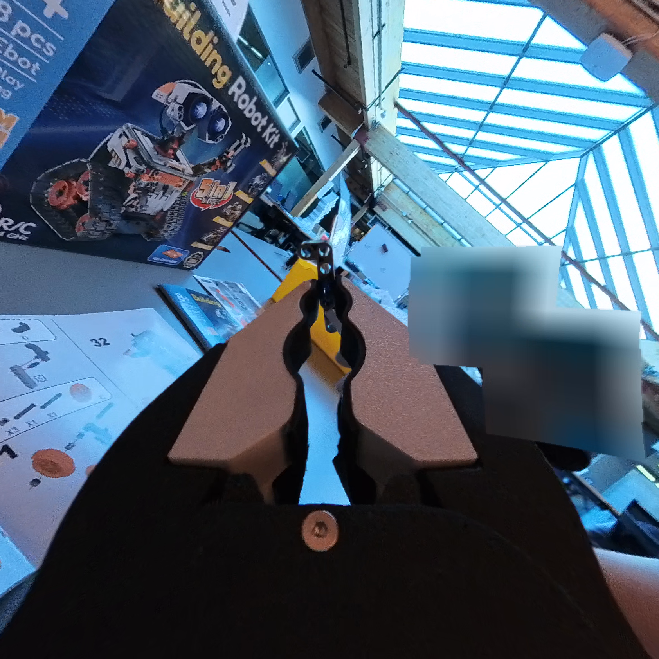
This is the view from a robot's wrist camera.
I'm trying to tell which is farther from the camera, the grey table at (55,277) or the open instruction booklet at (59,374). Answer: The grey table
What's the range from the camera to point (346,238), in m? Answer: 1.605 metres
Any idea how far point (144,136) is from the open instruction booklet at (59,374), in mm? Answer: 184 millimetres
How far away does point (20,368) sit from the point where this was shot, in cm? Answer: 16.5 centimetres
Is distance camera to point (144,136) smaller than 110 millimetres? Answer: No
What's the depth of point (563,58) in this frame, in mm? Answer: 4107 millimetres
